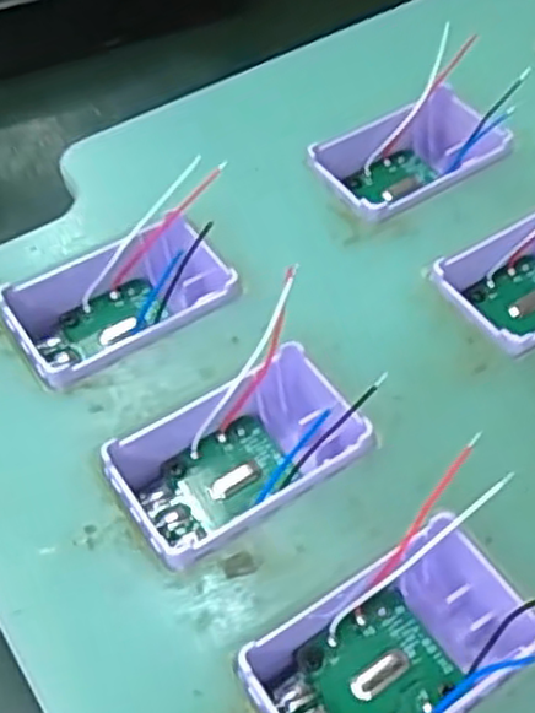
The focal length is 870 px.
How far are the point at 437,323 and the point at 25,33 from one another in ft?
0.445

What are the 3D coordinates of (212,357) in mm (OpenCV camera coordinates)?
(-8, 0, 122)

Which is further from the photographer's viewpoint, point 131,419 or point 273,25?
point 273,25

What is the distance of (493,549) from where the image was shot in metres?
0.103

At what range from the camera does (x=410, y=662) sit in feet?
0.337

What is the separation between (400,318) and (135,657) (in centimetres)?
6.0

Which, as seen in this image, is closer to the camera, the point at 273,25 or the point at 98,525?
the point at 98,525

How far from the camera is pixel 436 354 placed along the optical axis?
122 millimetres

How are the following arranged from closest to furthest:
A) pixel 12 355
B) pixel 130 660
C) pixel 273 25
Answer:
pixel 130 660 < pixel 12 355 < pixel 273 25

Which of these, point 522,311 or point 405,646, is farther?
point 522,311

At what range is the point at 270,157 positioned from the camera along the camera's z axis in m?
0.147

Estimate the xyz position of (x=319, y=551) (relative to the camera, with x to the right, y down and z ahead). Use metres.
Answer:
(0.006, 0.024, 0.104)

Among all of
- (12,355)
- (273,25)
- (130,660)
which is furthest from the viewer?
(273,25)

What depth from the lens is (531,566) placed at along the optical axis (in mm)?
102

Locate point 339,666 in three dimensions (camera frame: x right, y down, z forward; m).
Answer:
(0.009, 0.037, 0.103)

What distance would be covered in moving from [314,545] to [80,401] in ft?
0.123

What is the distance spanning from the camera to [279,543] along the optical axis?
0.343ft

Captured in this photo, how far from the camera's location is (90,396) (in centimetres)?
11.8

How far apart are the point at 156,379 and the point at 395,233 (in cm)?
4.4

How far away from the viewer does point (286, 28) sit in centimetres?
23.0

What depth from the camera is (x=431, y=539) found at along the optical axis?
103mm

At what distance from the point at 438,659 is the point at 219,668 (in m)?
0.027
